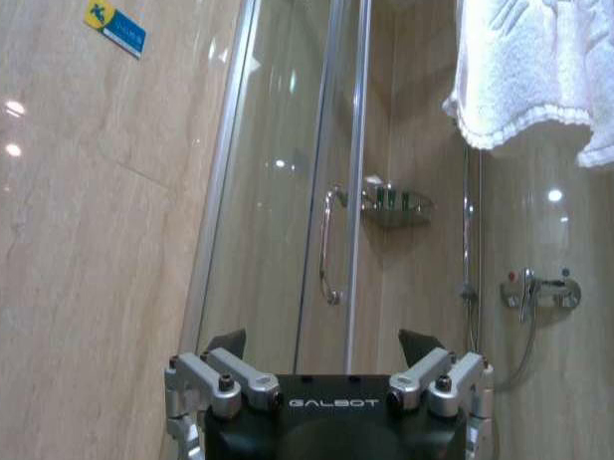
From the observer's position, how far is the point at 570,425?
86.8 centimetres

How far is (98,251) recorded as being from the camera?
0.666 metres

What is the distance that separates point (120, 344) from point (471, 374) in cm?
72.2

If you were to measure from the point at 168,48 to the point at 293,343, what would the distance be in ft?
2.146

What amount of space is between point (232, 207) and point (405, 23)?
1.289m

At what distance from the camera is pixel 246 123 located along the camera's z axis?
2.987 feet

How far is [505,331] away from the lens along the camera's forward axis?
103.1 cm

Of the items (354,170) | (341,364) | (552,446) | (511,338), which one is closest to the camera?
(341,364)

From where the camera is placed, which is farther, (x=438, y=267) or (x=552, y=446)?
(x=438, y=267)

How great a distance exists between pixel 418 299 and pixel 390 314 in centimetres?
12.8

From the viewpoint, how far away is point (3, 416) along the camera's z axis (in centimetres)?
54.4

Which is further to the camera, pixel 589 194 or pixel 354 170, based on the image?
pixel 589 194

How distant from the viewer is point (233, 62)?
0.955 m

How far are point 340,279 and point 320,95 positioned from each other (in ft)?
0.922

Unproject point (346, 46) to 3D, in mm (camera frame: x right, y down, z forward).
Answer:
(79, -274, 647)

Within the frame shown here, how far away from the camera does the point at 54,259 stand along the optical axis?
61.4 cm

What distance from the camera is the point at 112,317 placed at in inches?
26.37

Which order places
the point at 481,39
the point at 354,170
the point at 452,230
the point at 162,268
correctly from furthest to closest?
the point at 452,230 > the point at 162,268 > the point at 354,170 > the point at 481,39

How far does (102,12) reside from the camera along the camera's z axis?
720mm

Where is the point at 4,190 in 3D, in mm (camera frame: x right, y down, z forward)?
(-544, -53, 577)

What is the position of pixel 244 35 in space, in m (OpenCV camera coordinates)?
(-0.190, -0.439, 0.976)

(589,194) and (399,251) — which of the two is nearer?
(589,194)

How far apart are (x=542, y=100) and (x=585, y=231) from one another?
0.799 meters
